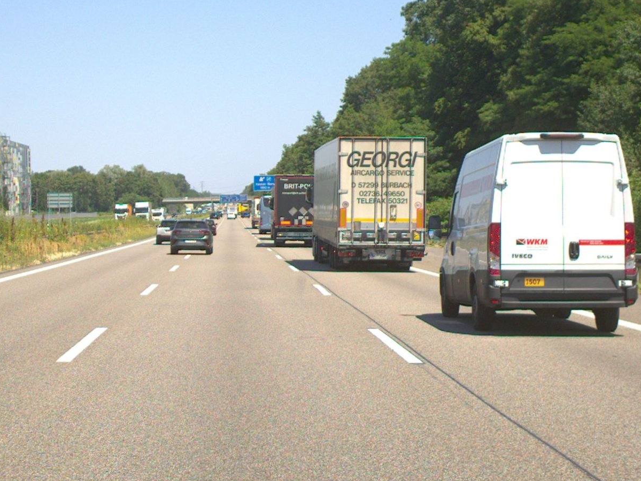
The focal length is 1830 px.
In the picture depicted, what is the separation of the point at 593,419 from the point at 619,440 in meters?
1.22

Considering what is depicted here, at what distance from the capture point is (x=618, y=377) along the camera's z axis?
722 inches

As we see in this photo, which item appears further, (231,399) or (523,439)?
(231,399)

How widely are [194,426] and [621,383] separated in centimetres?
546

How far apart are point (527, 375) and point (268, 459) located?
688 centimetres

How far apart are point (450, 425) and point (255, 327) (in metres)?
12.6

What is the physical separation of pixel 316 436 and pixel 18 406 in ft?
10.3

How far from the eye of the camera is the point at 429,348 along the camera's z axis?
22065mm

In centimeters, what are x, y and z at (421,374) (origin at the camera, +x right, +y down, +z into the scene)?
(102, 135, 1862)

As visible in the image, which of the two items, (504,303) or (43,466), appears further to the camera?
(504,303)

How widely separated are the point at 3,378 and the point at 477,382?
15.0 feet

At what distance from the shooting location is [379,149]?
174 feet

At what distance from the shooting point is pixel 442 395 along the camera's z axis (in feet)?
53.2

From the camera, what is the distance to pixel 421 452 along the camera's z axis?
12246mm

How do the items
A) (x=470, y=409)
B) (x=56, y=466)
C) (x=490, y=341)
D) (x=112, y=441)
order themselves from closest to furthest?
(x=56, y=466) < (x=112, y=441) < (x=470, y=409) < (x=490, y=341)

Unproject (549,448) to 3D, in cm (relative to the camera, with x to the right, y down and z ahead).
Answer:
(157, 141, 1264)

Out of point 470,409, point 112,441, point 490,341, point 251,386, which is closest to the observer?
point 112,441

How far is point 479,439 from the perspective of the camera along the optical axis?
13107 mm

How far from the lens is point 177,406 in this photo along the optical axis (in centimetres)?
1530

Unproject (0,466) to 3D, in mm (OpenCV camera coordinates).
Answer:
(-2008, 1410, 11448)

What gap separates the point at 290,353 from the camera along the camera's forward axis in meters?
20.9

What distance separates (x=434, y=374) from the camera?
1857 cm
